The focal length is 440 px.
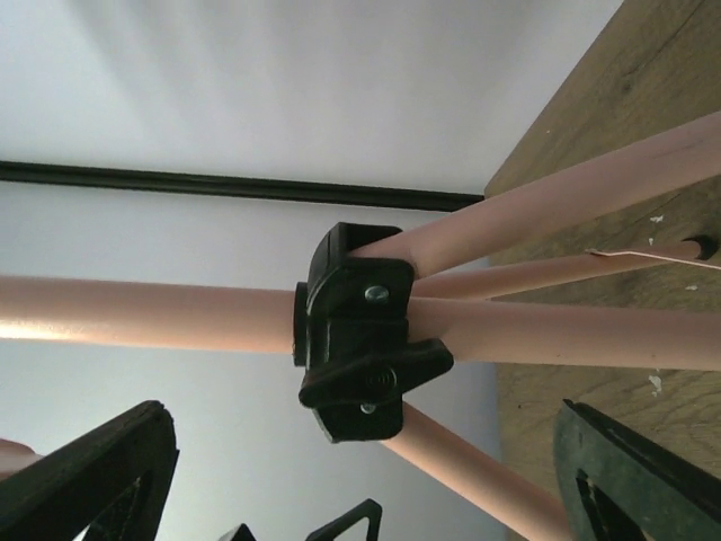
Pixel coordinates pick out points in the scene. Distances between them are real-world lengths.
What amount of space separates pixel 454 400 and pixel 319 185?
1.506ft

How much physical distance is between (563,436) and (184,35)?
57.3cm

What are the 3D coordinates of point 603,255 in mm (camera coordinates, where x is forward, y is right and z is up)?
(237, 133, 8)

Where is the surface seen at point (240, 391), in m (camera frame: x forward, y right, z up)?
(0.731, -0.196, -0.202)

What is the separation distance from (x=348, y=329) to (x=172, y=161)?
0.77 meters

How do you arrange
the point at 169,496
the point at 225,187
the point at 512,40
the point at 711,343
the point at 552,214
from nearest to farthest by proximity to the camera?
the point at 552,214 → the point at 711,343 → the point at 512,40 → the point at 169,496 → the point at 225,187

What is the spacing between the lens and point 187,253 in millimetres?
795

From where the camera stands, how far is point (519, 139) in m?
0.67

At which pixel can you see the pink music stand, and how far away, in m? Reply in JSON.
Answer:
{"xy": [147, 313], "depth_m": 0.116}

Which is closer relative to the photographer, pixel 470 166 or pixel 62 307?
pixel 62 307

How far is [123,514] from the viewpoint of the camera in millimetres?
80

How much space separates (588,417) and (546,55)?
547mm

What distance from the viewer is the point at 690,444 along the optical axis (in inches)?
13.08

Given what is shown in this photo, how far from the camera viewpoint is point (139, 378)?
0.72 meters

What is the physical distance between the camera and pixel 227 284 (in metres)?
0.79

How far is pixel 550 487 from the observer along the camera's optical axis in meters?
0.52

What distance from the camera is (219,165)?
0.78 metres

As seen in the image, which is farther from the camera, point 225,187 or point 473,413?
point 225,187
